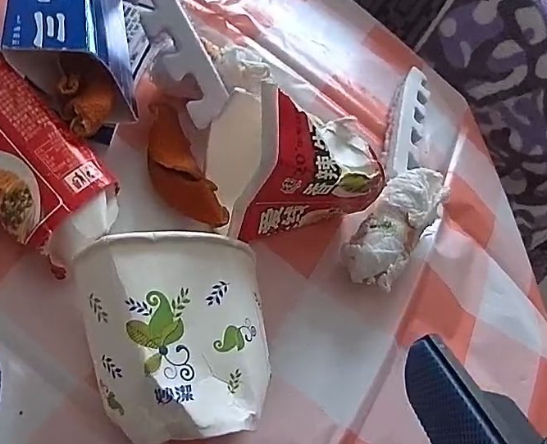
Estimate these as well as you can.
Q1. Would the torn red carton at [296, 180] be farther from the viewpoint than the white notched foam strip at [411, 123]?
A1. no

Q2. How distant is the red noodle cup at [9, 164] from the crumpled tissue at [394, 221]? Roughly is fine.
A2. ~19 centimeters

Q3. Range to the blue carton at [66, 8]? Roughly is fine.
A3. ~20 centimeters

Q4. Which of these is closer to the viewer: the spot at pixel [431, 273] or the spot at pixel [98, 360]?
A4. the spot at pixel [98, 360]

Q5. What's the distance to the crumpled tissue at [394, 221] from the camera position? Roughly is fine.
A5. ~27 centimeters

